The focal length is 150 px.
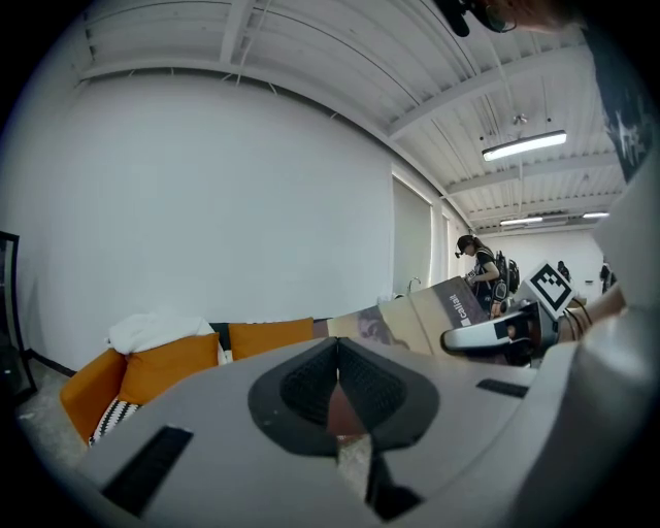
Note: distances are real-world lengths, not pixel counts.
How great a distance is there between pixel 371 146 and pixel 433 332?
7.196ft

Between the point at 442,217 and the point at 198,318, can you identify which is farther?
the point at 442,217

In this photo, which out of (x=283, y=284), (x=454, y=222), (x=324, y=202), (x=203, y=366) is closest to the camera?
(x=203, y=366)

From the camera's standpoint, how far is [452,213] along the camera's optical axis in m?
3.047

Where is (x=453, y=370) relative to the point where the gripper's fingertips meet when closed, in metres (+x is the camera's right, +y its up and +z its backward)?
(0.043, 0.009, 0.063)

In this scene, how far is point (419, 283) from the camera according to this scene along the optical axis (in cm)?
186.8

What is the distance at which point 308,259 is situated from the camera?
1176 millimetres

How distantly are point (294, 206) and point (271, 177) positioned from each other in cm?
28.3

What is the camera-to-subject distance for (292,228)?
44.01 inches

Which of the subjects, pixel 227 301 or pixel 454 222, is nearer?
pixel 227 301

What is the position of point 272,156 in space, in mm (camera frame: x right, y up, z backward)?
(-465, 849, -1047)

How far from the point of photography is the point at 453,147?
160.9 cm

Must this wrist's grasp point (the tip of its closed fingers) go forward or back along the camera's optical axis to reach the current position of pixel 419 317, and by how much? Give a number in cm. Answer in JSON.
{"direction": "forward", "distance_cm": 7.0}

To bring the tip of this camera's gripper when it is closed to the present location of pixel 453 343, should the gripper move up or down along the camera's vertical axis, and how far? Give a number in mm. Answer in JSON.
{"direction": "down", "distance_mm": 38}

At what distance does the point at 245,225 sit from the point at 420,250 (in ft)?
8.084

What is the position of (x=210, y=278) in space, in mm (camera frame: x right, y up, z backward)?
(-750, -98, -824)

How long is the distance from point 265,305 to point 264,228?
532 mm

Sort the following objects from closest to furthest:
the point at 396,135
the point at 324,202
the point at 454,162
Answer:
the point at 324,202 < the point at 396,135 < the point at 454,162

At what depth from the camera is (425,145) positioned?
1716 mm

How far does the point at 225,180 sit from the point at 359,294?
1.414m

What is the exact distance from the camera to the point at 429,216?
2663 mm

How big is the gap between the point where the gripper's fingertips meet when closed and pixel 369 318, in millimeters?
110

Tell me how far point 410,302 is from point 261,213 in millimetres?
1082

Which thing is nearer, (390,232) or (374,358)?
(374,358)

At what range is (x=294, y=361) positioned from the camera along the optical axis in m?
0.072

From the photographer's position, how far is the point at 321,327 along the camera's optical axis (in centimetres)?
24.0

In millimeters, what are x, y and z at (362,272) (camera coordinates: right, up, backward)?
(291, -90, -1449)
